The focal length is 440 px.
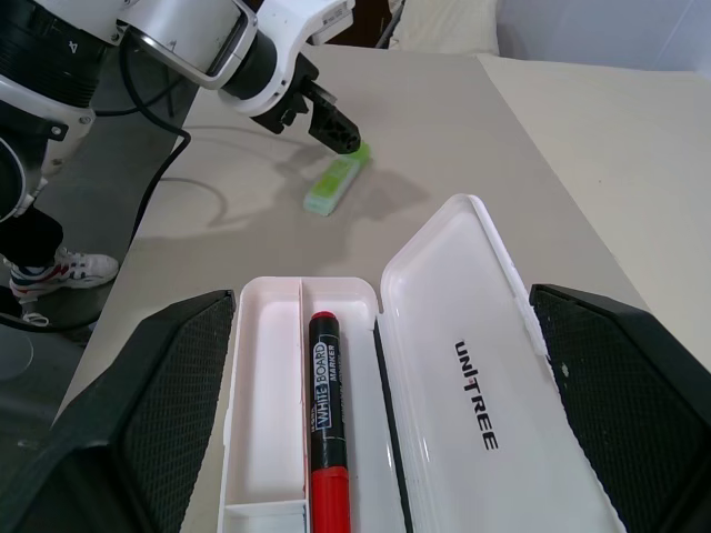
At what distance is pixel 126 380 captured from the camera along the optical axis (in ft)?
0.202

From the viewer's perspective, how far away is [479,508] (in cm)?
17.9

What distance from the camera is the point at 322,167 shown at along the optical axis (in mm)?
414

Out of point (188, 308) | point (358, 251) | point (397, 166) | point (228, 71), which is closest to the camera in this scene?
point (188, 308)

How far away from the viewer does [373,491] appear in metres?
0.220

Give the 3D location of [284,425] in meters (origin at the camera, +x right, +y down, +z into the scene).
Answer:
(-0.037, 0.090, 0.247)

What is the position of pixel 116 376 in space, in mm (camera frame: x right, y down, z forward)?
(-34, 16, 62)

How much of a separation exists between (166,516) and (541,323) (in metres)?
0.082

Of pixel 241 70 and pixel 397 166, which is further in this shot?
pixel 397 166

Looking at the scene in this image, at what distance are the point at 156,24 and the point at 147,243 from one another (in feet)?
0.504

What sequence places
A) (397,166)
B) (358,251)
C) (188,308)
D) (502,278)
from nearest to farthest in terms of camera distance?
(188,308)
(502,278)
(358,251)
(397,166)

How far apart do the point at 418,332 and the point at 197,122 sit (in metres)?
0.331

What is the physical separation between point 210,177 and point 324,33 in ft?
0.518

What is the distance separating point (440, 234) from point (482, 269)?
0.150ft

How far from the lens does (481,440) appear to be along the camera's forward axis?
0.187 meters

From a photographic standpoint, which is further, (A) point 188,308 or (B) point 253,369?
(B) point 253,369

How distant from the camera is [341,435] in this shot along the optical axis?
219 millimetres

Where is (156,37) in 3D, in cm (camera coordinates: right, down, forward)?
(-10.4, -12.3, 23.2)

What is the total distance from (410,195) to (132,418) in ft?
1.177

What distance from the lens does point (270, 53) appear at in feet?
0.935

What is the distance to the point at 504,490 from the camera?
16.9cm

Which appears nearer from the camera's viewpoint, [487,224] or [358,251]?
[487,224]

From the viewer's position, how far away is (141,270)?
30.6 centimetres
